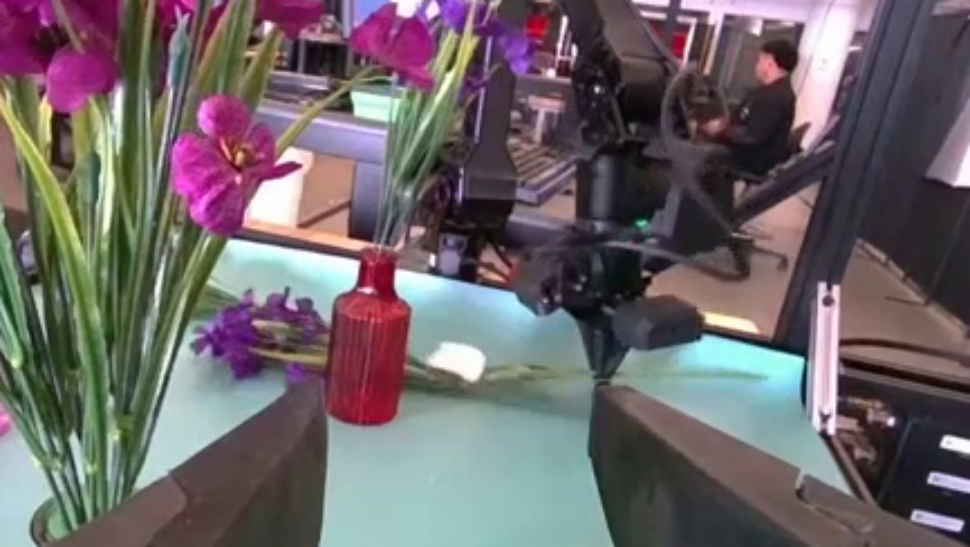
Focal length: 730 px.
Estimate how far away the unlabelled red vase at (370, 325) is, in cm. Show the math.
Real span ≈ 13.3 cm
Edges: (360, 425), (378, 246)
Apparent span = √((378 − 360)² + (425 − 246)²) = 180 px
Distance from the camera = focal length × real span ÷ apparent span = 730 × 13.3 ÷ 180 = 53.9 cm
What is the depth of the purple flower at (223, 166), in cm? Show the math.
Real span ≈ 2.3 cm
Edges: (188, 132), (253, 194)
Apparent span = √((253 − 188)² + (194 − 132)²) = 90 px
Distance from the camera = focal length × real span ÷ apparent span = 730 × 2.3 ÷ 90 = 18.7 cm
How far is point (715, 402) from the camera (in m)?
0.645
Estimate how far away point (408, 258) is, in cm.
84.1
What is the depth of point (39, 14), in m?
0.167
